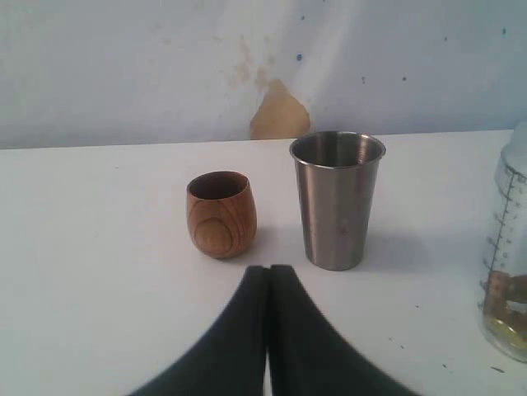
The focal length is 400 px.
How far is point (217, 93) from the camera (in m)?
0.69
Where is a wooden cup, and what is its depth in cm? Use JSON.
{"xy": [220, 213], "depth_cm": 38.1}
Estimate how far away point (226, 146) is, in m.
0.70
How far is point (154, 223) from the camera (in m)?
0.49
